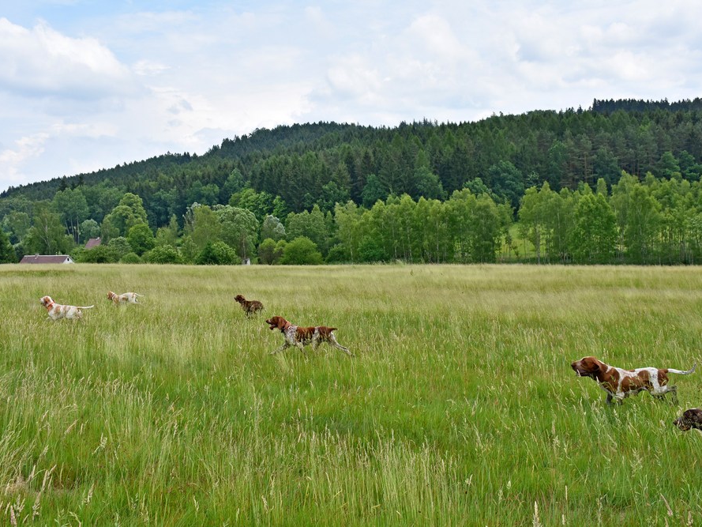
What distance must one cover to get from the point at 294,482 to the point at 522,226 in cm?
7244

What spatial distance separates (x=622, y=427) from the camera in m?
4.35

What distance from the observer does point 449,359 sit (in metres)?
6.76

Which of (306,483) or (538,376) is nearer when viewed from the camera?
(306,483)

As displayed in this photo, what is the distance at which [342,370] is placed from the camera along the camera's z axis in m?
6.11

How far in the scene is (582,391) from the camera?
538cm

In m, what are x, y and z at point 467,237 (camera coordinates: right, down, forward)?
(17.48, -3.89, 68.84)

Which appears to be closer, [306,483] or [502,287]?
[306,483]

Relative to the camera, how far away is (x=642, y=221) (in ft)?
197

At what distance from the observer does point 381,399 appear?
496cm

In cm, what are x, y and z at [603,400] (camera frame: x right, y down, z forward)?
(280, 153, 514)

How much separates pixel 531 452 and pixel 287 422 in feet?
7.19

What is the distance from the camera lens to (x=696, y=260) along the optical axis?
62855 millimetres

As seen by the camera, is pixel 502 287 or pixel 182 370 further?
pixel 502 287

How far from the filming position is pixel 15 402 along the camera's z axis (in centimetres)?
408

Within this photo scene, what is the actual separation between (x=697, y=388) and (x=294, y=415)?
15.5ft

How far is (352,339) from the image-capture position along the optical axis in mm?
8354

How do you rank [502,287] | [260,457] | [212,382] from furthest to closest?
[502,287], [212,382], [260,457]

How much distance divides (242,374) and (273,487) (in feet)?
9.64

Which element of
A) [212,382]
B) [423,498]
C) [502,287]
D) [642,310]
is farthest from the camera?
[502,287]

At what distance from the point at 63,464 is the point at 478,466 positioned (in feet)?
10.0

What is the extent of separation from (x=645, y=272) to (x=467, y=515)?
1025 inches

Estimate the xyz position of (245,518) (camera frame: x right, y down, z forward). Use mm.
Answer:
(-614, 1489, 2653)
